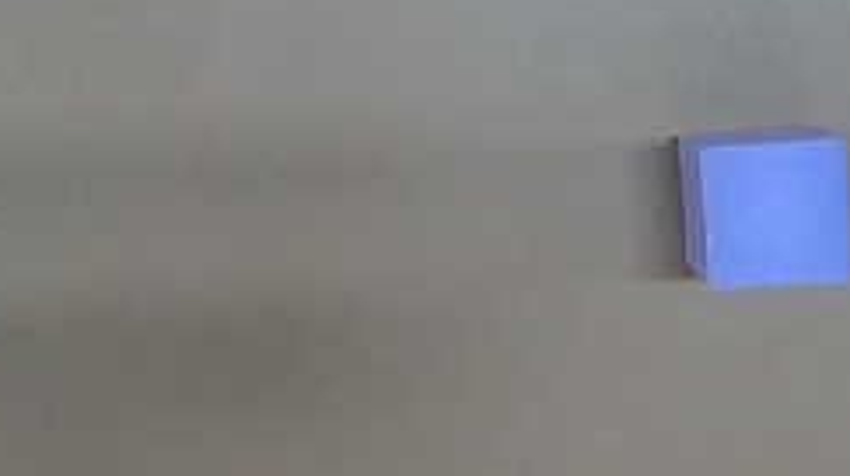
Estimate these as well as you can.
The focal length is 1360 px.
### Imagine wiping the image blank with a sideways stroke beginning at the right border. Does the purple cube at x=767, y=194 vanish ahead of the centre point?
yes

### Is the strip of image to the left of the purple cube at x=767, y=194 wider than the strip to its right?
yes

